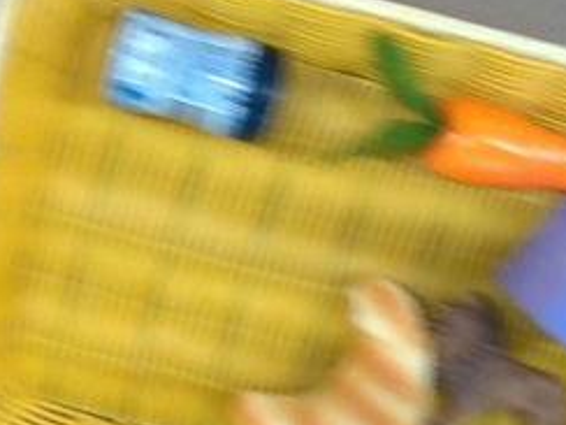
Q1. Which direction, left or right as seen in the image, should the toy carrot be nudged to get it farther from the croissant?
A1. right

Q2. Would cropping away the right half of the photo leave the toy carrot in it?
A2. no

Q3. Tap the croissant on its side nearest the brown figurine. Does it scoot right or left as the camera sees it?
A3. left

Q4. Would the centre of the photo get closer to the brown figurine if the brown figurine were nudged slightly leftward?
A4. yes

